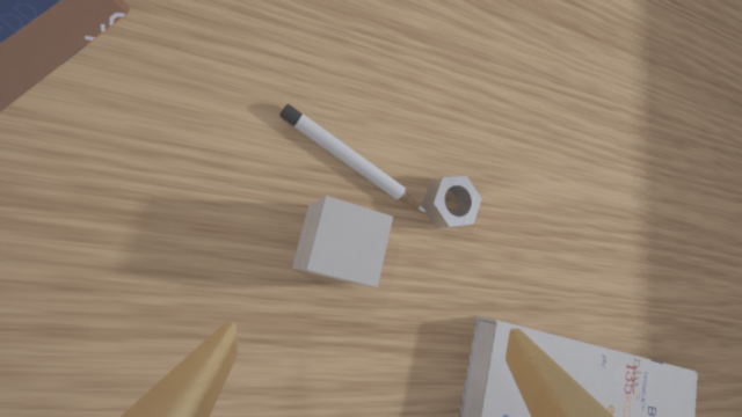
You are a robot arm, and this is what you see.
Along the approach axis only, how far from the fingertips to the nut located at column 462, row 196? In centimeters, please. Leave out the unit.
13.8
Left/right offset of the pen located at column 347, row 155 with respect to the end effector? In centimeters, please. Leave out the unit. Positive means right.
-1.5
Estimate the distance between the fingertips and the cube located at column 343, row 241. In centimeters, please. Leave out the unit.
6.9
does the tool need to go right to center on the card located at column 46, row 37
No
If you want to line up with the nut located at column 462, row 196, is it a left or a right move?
right
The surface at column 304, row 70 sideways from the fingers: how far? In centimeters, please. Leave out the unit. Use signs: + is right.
-4.2
